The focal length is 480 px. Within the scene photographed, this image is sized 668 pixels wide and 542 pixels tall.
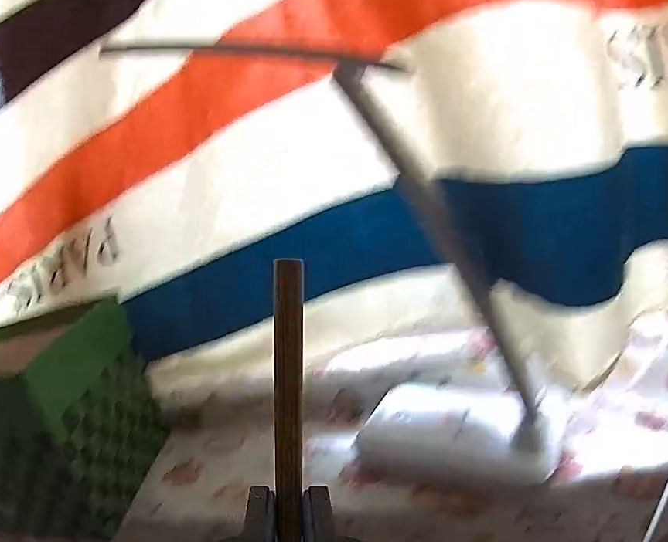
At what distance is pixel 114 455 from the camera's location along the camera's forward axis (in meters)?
0.278

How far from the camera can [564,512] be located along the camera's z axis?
0.241m

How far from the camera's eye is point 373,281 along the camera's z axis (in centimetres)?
33.6

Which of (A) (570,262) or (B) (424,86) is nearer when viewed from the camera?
(A) (570,262)

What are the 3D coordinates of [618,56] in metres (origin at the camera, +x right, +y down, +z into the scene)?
(0.164, -0.134, 0.220)

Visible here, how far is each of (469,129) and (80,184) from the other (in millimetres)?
302

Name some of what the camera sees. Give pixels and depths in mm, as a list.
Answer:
- striped cloth [287, 165]: 313 mm
- white desk lamp [448, 444]: 266 mm

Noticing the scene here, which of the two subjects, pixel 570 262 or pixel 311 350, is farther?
pixel 311 350

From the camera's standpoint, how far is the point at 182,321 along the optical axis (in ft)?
1.204

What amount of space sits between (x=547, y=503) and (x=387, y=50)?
0.275 m

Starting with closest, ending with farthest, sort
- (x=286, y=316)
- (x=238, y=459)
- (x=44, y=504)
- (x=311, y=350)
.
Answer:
1. (x=286, y=316)
2. (x=44, y=504)
3. (x=238, y=459)
4. (x=311, y=350)

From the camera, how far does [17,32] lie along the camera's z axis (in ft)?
0.844

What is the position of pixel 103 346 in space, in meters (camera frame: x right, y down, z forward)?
(-0.160, 0.047, 0.300)

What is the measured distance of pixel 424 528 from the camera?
25.2 centimetres

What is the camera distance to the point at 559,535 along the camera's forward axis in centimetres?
24.6

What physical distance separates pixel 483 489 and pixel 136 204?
0.321m

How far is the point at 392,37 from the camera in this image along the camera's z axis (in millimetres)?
241

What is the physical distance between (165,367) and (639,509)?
378 millimetres
